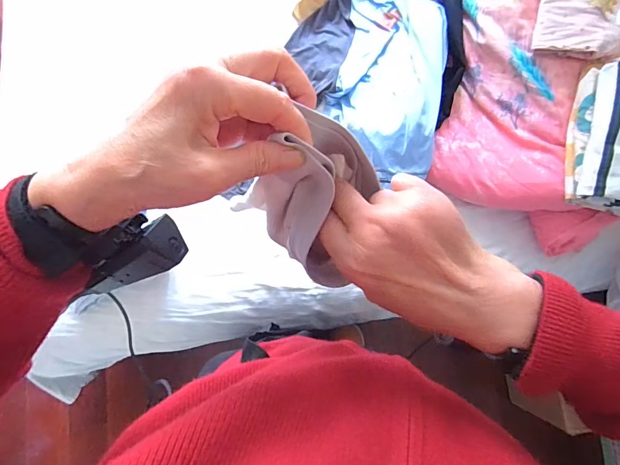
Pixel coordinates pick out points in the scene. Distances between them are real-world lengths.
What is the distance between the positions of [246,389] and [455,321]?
131 mm

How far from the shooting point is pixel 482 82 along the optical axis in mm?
774

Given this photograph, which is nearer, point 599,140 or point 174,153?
point 174,153

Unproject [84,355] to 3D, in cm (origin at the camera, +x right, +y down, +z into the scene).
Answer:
(-50.9, 28.0, 89.6)

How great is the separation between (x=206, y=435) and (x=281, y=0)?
3.000 feet

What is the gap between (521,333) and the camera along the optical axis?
218 mm

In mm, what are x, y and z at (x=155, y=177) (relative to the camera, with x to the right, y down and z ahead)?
(-76, -27, 193)

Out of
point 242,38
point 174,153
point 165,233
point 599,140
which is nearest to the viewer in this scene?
point 174,153

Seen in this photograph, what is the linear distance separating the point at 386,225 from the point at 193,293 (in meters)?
0.643

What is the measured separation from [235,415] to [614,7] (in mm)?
905

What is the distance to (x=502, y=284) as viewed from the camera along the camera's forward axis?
224 mm

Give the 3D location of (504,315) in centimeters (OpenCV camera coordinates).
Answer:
(11.2, 4.8, 22.1)

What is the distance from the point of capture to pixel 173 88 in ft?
0.617

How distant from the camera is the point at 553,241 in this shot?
75.7cm

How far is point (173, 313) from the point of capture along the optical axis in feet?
2.607

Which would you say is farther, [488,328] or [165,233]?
[165,233]

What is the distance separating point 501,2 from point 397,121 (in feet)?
1.008

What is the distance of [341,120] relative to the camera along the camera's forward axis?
814 mm

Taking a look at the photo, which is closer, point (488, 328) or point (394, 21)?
point (488, 328)

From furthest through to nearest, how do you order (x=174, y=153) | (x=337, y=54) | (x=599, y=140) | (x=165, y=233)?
(x=337, y=54), (x=599, y=140), (x=165, y=233), (x=174, y=153)

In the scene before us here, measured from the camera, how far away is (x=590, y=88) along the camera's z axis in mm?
674

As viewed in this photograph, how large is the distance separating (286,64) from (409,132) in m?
0.563

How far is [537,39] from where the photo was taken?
718 millimetres
